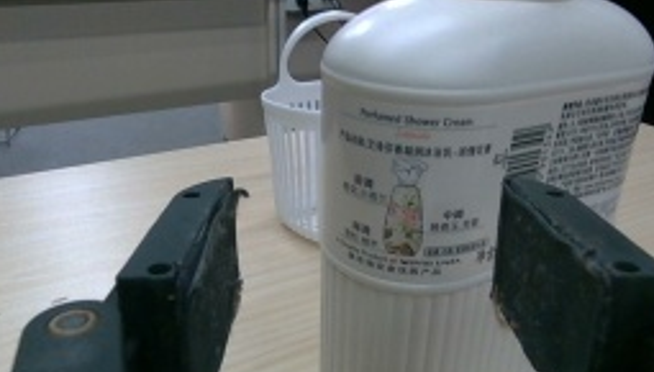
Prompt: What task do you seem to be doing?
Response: Grasping a shower cream bottle

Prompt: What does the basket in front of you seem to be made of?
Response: White plastic

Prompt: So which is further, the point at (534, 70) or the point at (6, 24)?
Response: the point at (6, 24)

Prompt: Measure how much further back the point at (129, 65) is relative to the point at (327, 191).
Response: about 1.41 meters

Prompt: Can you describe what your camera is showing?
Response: Two dark gripper jaws are open around a large white shower cream bottle on a light wood-grain table, with a white basket behind it.

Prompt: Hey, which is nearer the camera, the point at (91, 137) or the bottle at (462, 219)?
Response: the bottle at (462, 219)

